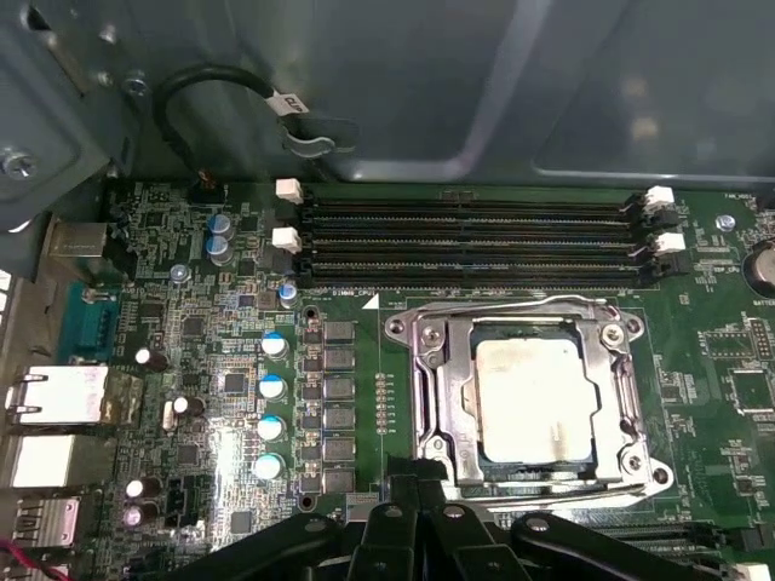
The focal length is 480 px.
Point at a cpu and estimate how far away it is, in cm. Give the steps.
Pixel: (532, 400)
Edge pixels: (535, 338), (539, 463)
Apparent size = √((539 - 535)² + (463 - 338)²) = 125 px
True size ≈ 4.4 cm
Distance from the camera = focal length × true size / apparent size = 480 × 4.4 / 125 = 16.9 cm
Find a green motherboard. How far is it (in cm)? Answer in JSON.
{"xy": [219, 400], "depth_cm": 17.0}
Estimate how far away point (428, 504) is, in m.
0.125
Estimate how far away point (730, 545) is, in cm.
15.4
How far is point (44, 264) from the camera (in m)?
0.153
